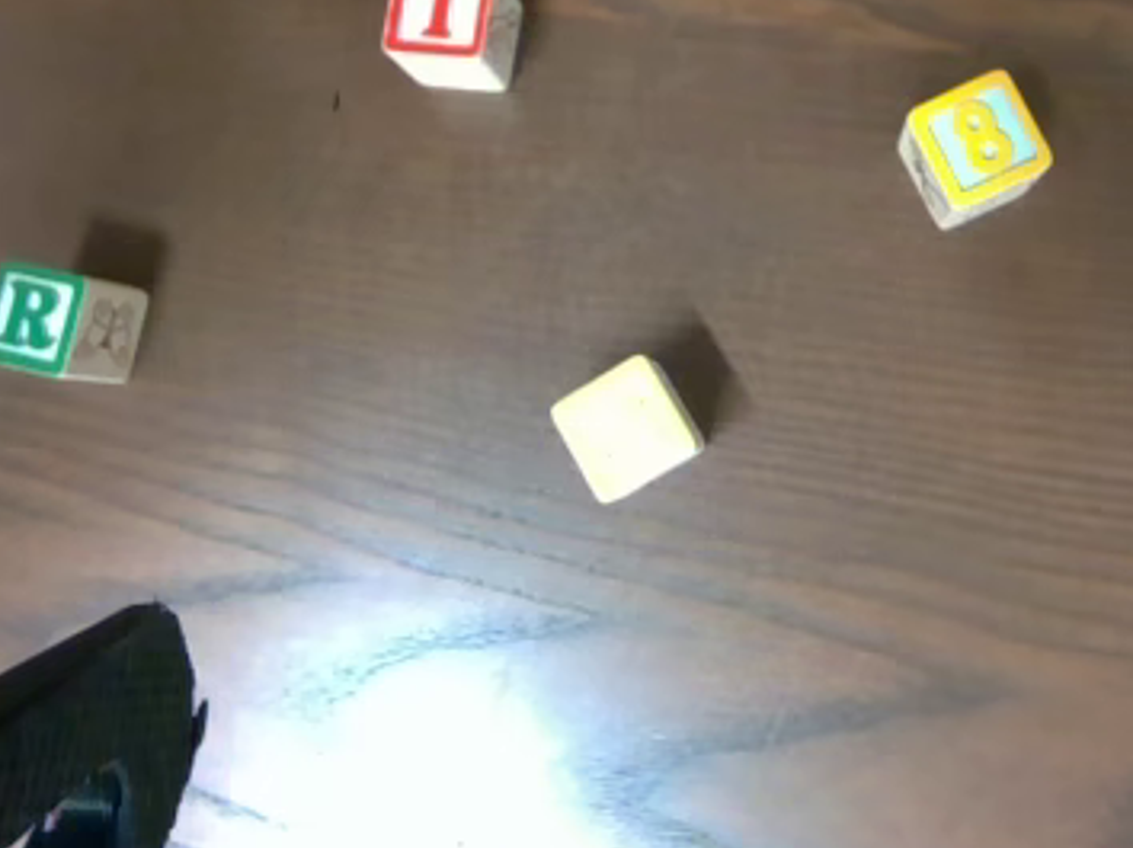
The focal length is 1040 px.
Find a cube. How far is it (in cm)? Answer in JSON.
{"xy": [62, 334], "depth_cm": 29.9}
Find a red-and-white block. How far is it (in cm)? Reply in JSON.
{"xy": [452, 14], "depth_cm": 29.7}
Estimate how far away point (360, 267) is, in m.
0.322
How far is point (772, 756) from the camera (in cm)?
28.9
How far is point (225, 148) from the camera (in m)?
0.333
